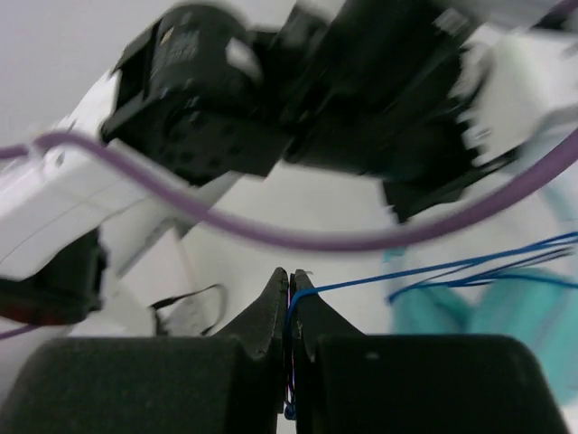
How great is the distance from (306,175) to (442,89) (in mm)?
487

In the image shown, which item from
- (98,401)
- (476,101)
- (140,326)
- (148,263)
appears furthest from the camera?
(148,263)

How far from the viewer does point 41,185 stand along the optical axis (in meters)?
0.198

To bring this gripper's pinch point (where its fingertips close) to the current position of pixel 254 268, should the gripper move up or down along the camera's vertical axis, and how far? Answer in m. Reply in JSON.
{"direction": "down", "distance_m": 0.066}

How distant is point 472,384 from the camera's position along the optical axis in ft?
0.102

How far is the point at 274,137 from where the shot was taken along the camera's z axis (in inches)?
6.70

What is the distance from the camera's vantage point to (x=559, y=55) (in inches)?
7.14

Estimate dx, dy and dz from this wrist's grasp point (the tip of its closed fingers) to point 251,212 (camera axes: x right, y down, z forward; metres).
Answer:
(-0.081, -0.036, 0.554)

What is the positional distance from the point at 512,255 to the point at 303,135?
0.366 meters

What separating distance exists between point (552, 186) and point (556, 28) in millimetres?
300

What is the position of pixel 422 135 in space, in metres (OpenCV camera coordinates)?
(0.078, -0.051, 0.215)

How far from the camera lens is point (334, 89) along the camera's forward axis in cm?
16.6

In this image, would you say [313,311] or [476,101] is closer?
[313,311]

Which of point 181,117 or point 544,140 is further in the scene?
point 544,140

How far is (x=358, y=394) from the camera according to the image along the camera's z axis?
0.100 feet

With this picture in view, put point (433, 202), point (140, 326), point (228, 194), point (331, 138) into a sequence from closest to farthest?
point (331, 138)
point (433, 202)
point (140, 326)
point (228, 194)

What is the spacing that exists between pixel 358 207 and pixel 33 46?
1.874 feet

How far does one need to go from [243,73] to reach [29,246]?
0.639ft

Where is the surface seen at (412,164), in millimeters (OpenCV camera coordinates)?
(74, -35, 222)

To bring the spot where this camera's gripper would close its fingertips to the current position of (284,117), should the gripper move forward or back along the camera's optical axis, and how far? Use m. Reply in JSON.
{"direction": "forward", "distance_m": 0.023}

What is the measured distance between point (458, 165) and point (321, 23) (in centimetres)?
12.8

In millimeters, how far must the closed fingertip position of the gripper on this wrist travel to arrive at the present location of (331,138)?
78

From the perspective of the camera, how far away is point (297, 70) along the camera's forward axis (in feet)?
0.572

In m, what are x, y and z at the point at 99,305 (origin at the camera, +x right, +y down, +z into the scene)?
(-0.181, 0.080, 0.329)

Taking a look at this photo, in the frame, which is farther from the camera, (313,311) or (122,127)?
(122,127)

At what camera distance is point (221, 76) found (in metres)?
0.152

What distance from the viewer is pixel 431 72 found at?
0.533ft
